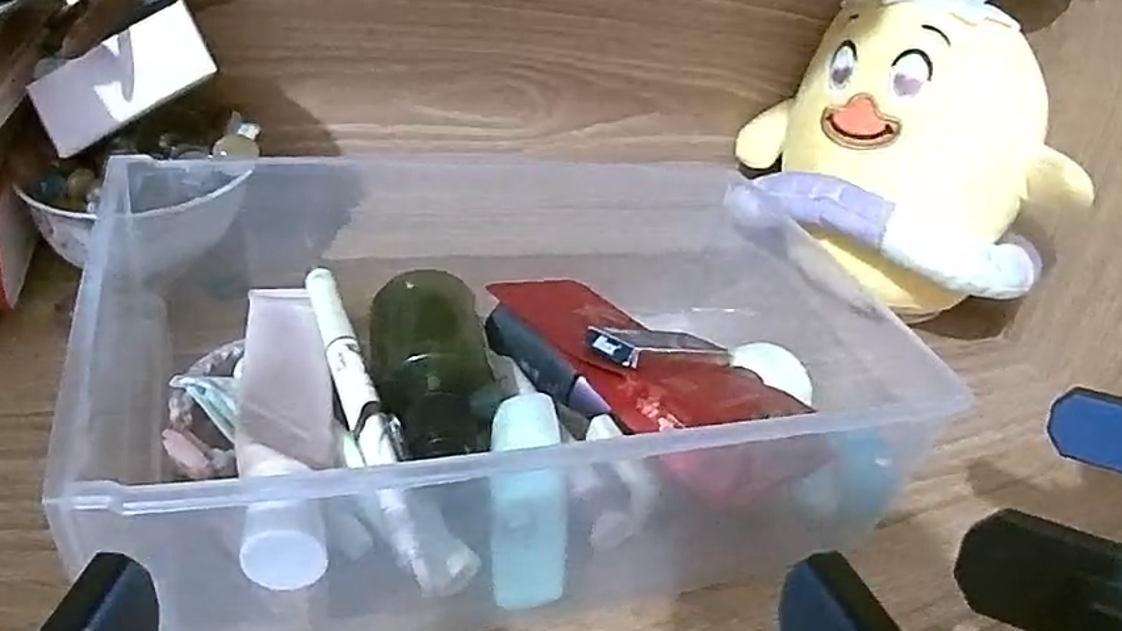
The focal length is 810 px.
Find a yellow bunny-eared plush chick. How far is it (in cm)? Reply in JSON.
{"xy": [919, 103], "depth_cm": 33.1}
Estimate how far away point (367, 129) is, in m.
0.401
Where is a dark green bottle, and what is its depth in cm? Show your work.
Position in the image: (430, 363)
Opposite edges: (375, 381), (485, 349)
Size in the image = sqrt((485 - 375)^2 + (381 - 349)^2) = 115 px
Actual size ≈ 3.7 cm
Depth = focal length * actual size / size in the image = 810 * 3.7 / 115 = 26.1 cm
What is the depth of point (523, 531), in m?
0.190
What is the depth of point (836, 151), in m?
0.364
